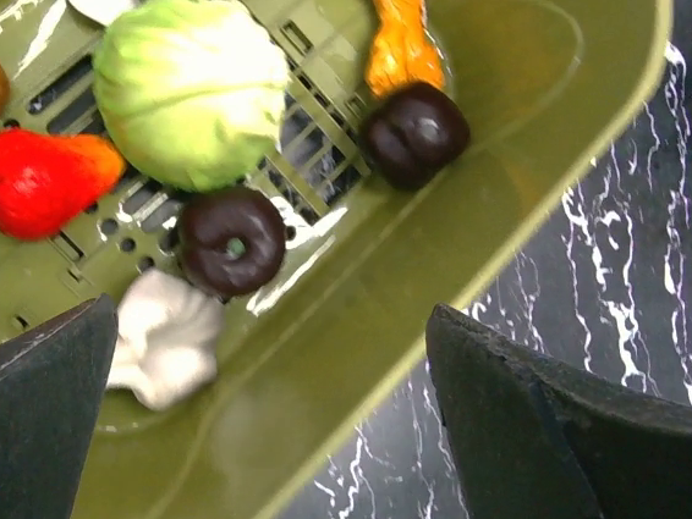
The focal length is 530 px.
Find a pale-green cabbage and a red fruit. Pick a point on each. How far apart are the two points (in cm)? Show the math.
Pale-green cabbage: pixel (188, 61), depth ≈ 24.0 cm
Red fruit: pixel (45, 175), depth ≈ 25.7 cm
Gap across the image ≈ 8.8 cm
Depth gap = 25.7 - 24.0 = 1.7 cm
Straight-line distance = sqrt(gap across the image^2 + depth gap^2) = sqrt(8.8^2 + 1.7^2) = 9.0 cm
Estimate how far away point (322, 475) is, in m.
0.369
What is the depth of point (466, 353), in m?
0.116
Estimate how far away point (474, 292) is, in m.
0.208
